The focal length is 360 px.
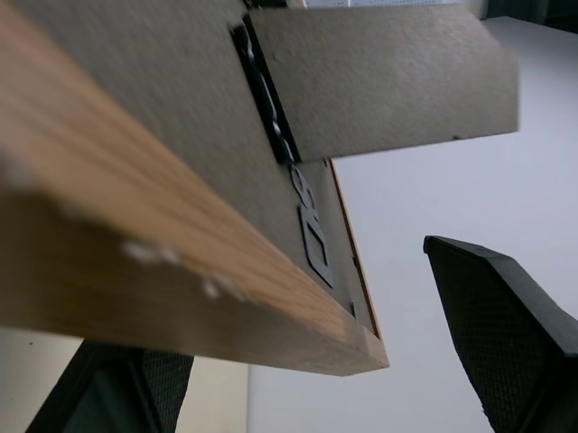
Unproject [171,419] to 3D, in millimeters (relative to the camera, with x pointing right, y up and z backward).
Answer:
(-24, -44, -76)

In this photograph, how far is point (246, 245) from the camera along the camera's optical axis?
59 mm

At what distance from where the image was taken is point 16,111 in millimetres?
31

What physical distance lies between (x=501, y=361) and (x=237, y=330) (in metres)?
0.05

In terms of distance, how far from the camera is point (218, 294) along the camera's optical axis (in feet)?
0.15

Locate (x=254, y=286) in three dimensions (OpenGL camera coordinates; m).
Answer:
(-0.005, -0.011, -0.054)

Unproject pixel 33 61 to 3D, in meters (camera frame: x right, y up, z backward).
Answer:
(-0.024, 0.015, -0.034)

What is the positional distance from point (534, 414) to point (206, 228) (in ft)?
0.21

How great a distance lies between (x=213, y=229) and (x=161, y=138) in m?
0.01

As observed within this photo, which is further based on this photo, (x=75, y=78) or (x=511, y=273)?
(x=511, y=273)

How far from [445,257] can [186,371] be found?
7.0 cm

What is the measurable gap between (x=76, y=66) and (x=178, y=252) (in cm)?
2.3

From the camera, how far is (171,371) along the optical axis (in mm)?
75

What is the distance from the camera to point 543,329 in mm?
60

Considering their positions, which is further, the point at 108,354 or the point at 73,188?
the point at 108,354

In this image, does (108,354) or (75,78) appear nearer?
(75,78)

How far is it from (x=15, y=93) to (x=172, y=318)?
3.2cm

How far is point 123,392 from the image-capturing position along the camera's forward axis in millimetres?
61

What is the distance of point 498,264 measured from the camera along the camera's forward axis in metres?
0.07

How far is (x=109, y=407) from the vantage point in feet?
0.19

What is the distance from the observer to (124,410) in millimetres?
61
